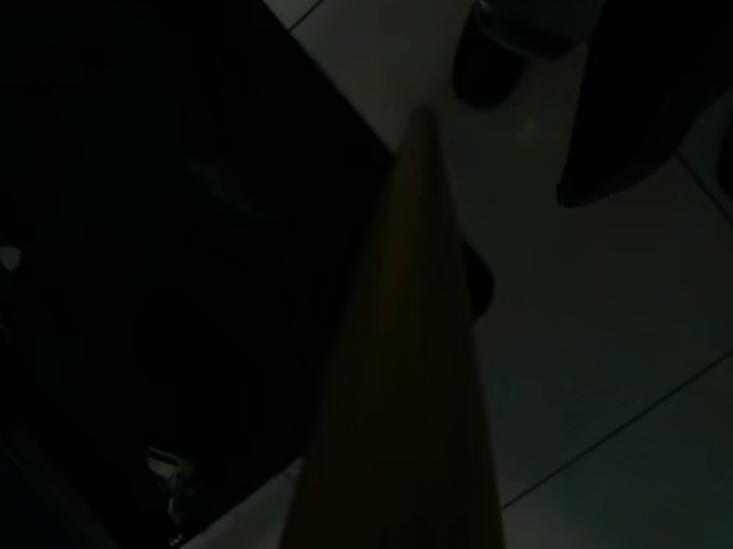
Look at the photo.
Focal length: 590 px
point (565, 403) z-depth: 683 mm
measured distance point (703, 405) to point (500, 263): 277 mm
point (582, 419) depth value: 685 mm
